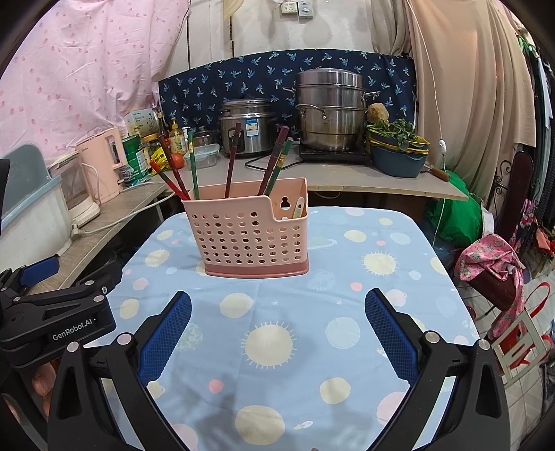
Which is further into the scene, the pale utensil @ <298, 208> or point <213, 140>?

Point <213, 140>

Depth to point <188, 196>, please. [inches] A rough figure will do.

12 in

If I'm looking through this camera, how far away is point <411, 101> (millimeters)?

771 mm

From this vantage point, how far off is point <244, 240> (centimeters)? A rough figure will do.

32 cm

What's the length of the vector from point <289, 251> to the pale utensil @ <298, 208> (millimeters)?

71 mm

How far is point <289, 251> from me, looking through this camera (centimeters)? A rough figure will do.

33 cm

